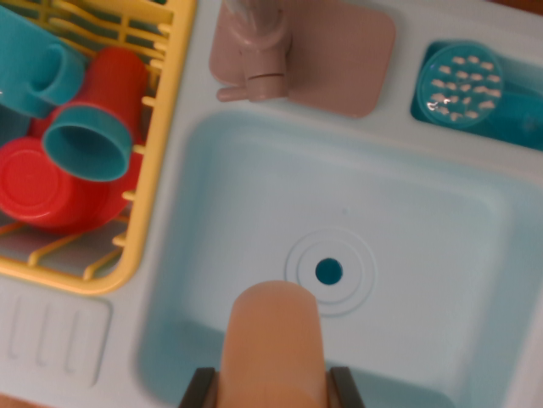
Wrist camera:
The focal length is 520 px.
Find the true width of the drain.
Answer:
1.7 centimeters.
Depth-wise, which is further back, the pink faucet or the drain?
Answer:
The drain.
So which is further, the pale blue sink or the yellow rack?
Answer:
The pale blue sink.
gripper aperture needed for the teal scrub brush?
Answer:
4.1 centimeters.
